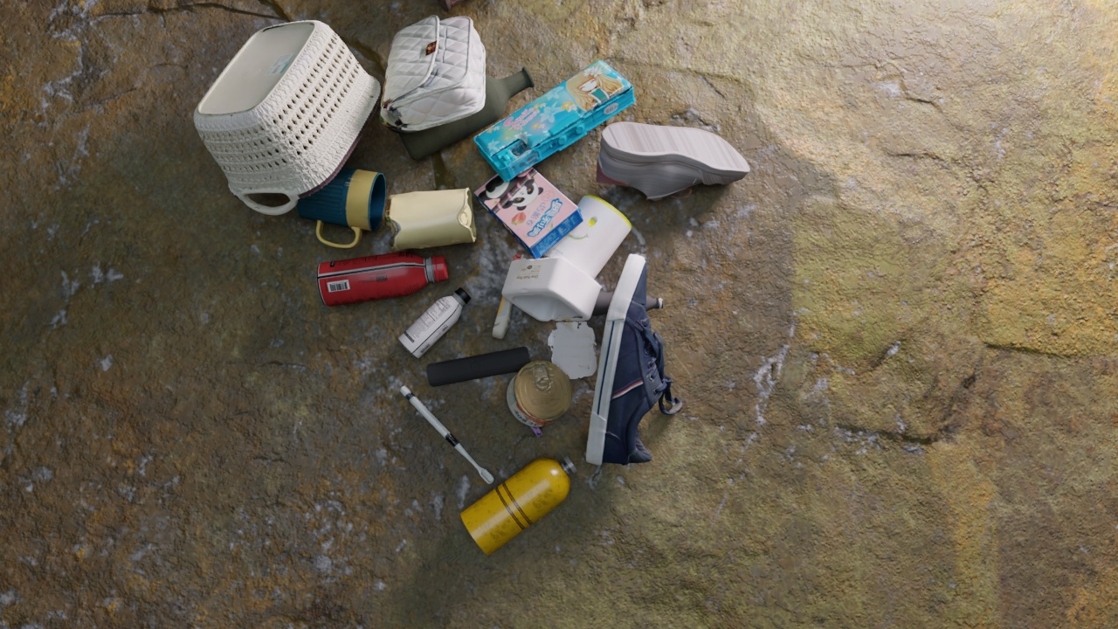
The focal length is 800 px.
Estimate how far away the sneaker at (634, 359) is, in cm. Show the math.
Opposite edges: (642, 255), (611, 463)
True size across the view: about 28.6 cm
Apparent size = sqrt((642 - 611)^2 + (463 - 255)^2) = 210 px
Depth = focal length * true size / apparent size = 800 * 28.6 / 210 = 109.0 cm
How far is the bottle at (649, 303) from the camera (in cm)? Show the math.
Opposite edges: (595, 303), (664, 303)
True size across the view: about 9.9 cm
Apparent size = 664 - 595 = 69 px
Depth = focal length * true size / apparent size = 800 * 9.9 / 69 = 114.8 cm
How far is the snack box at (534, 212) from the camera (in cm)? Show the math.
Opposite edges: (495, 174), (560, 240)
True size across the view: about 12.9 cm
Apparent size = sqrt((560 - 495)^2 + (240 - 174)^2) = 93 px
Depth = focal length * true size / apparent size = 800 * 12.9 / 93 = 111.0 cm
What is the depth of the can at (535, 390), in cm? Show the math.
Opposite edges: (539, 360), (539, 428)
True size across the view: about 9.5 cm
Apparent size = 428 - 360 = 68 px
Depth = focal length * true size / apparent size = 800 * 9.5 / 68 = 111.8 cm
